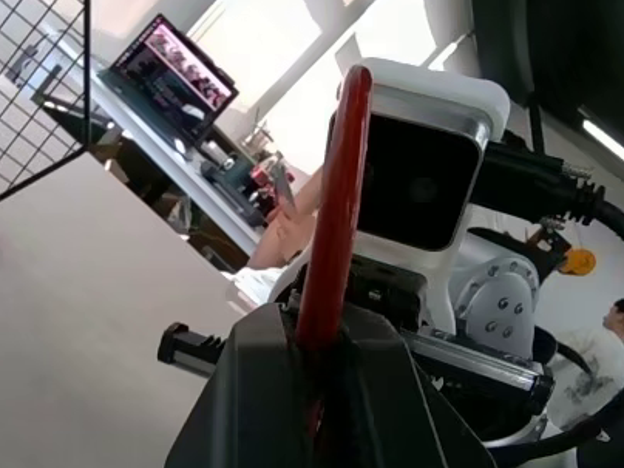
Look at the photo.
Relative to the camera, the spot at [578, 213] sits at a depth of 175 millimeters.
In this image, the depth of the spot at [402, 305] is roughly 181 millimeters.
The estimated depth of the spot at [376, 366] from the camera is 71 millimeters.
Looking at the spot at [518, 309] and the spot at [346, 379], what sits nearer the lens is the spot at [346, 379].
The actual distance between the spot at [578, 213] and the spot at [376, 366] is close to 125 millimeters.
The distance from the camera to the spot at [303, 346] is 75 millimeters.
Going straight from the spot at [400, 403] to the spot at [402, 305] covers 115 millimeters.
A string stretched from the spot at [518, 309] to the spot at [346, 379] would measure 227 millimeters.
